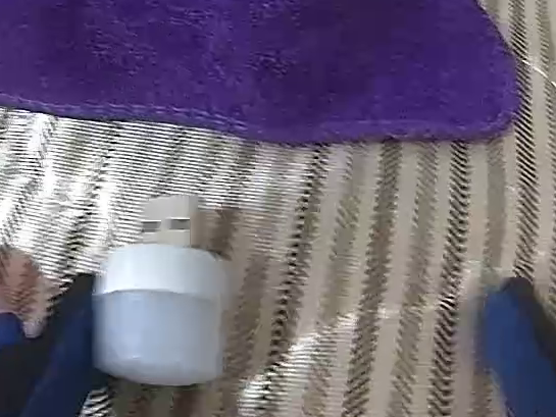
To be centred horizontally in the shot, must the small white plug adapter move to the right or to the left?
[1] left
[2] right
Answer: 2
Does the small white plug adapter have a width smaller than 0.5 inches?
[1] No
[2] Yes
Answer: 1
